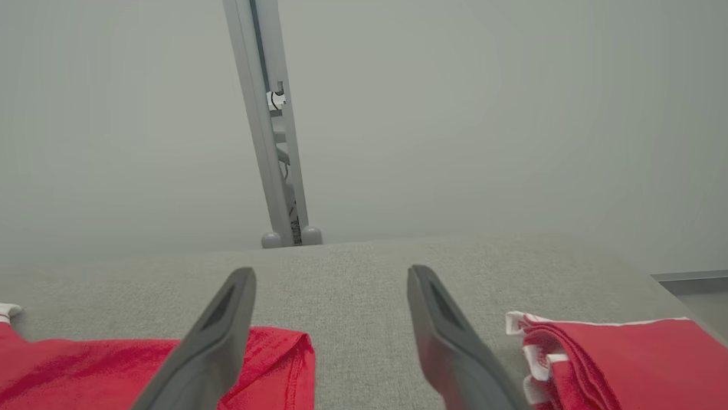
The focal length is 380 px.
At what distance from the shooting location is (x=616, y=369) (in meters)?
0.185

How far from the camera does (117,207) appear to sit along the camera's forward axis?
2.224ft

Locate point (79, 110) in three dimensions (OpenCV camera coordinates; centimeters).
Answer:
(-48.7, -16.4, 61.3)

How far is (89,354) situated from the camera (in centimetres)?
23.1

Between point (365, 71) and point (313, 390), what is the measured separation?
524 mm

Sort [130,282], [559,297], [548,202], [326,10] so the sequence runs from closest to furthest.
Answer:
1. [559,297]
2. [130,282]
3. [326,10]
4. [548,202]

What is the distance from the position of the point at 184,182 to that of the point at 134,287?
34.8 cm

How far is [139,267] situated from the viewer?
1.326 ft

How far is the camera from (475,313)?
0.293m

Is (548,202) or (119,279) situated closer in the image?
(119,279)

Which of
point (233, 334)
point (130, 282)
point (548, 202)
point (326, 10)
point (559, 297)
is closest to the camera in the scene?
point (233, 334)

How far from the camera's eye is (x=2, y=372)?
213 millimetres

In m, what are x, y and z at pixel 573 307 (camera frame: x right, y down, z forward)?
(0.157, 0.078, 0.292)

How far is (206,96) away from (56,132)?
0.923ft

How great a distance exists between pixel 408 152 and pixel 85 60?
0.557 meters

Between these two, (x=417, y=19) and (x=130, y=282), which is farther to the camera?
(x=417, y=19)

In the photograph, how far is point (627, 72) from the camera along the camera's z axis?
658 millimetres

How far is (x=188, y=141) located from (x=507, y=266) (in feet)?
1.821

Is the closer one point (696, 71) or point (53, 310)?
point (53, 310)

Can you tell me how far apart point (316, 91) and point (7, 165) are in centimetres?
58.6

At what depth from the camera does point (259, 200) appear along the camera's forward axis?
69.7 cm

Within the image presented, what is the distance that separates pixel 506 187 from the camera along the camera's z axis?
0.726m

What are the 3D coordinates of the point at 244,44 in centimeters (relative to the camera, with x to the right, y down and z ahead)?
(-19.0, -25.6, 60.9)
